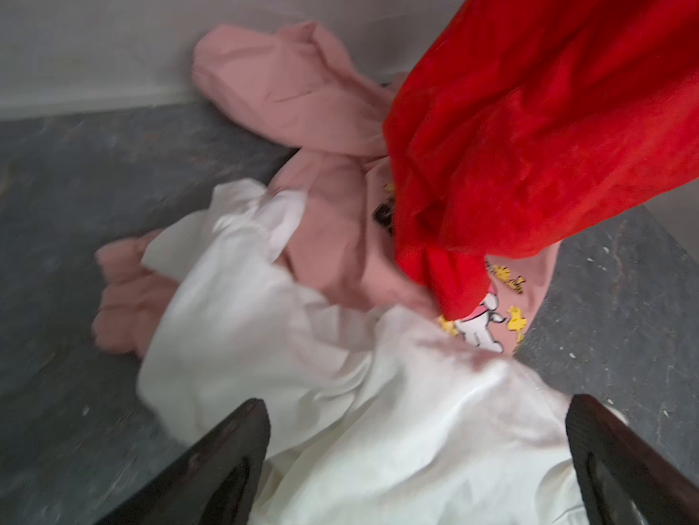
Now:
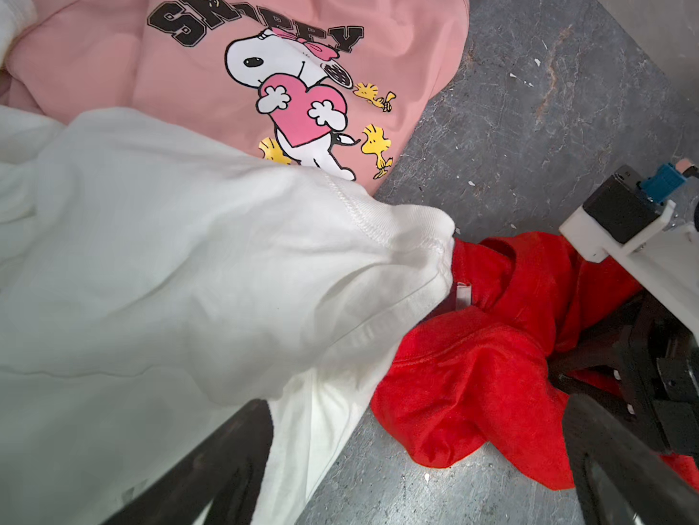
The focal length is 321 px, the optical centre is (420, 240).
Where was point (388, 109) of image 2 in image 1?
[520, 291]
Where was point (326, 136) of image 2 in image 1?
[484, 314]
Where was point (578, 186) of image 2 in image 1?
[655, 366]
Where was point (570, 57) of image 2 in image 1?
[629, 247]
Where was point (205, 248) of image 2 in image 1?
[466, 432]
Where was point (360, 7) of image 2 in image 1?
hidden
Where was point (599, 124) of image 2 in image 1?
[661, 309]
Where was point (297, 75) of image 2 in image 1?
hidden
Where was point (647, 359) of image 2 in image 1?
moved
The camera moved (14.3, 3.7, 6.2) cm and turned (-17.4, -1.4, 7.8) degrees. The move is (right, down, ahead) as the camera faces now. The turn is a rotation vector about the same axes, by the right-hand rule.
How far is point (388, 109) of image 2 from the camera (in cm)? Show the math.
Match in image 1: (520, 291)
Lens distortion: small, but non-square pixels can throw off triangulation
Depth ≈ 27.6 cm
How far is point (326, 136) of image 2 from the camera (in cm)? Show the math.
Match in image 1: (484, 314)
Lens distortion: small
Without the rotation = (484, 314) rotated by (17.4, 1.4, -7.8) degrees = (494, 206)
Parallax in x = 494 - 326 = 168 px
Pixels from centre = 494 - 420 = 74 px
Depth = (focal length * move right - pixels from centre * move ahead) / parallax = (321 * 14.3 - 74 * 6.2) / 168 = (4590.3 - 458.8) / 168 = 4131.5 / 168 = 24.6 cm
